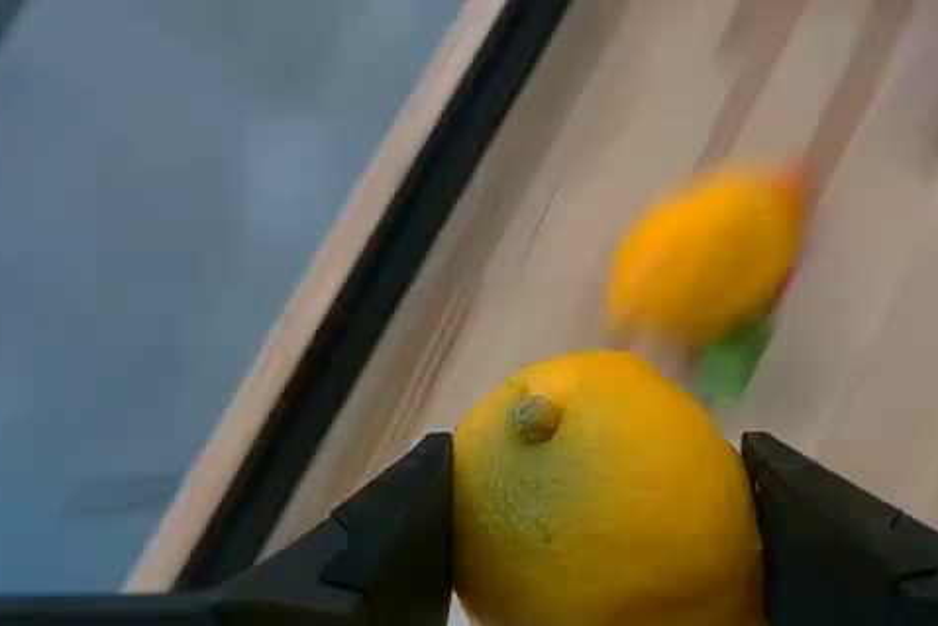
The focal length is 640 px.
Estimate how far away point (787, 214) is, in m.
0.259
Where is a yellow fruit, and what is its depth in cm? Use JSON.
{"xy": [707, 248], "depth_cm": 22.2}
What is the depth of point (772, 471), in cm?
9.0
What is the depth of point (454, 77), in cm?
27.4
